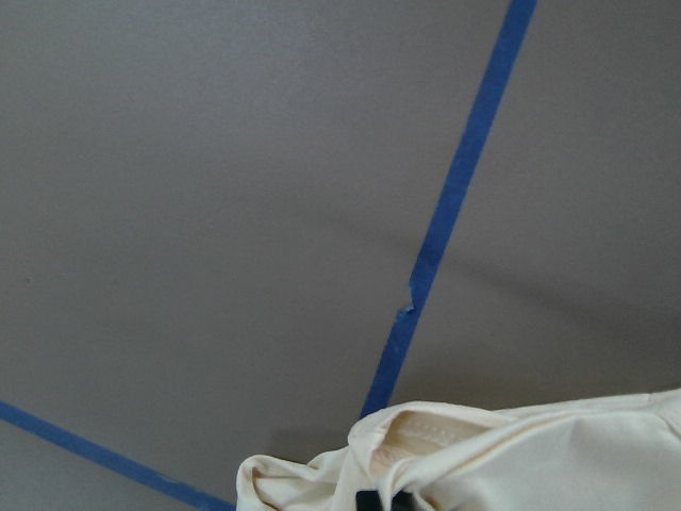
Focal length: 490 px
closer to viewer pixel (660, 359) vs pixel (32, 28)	pixel (660, 359)
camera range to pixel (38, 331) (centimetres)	25
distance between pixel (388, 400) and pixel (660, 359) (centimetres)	11
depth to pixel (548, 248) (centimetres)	20
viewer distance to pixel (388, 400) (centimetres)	22
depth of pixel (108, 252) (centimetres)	24
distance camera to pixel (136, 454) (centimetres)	25
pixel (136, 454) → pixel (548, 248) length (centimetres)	22
